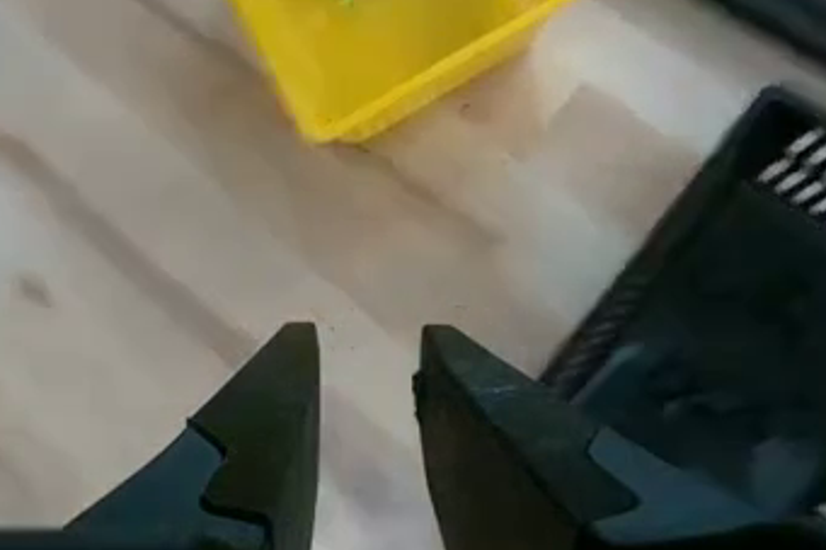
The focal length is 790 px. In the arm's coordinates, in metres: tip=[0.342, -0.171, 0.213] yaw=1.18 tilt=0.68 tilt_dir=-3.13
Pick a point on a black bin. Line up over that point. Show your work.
Black bin: at (800, 337)
Going straight down, the gripper lands at: (502, 418)
Error right in the image ~ 0.109 m
Error up in the image ~ 0.027 m
Image right, in the arm's axes = (cos(yaw), sin(yaw)) = (cos(1.18), sin(1.18)) = (0.381, 0.925)
Image up, in the arm's axes = (-sin(yaw), cos(yaw)) = (-0.925, 0.381)
Move = error right * image right + error up * image up = 0.109 * (0.381, 0.925) + 0.027 * (-0.925, 0.381) = (0.017, 0.111) m
Target = tip + move = (0.342, -0.171) + (0.017, 0.111) = (0.359, -0.060) m
Length of the move = sqrt(0.017**2 + 0.111**2) = 0.112 m
Lined up to begin with (within 0.02 m)? 0.112 >= 0.02, so no
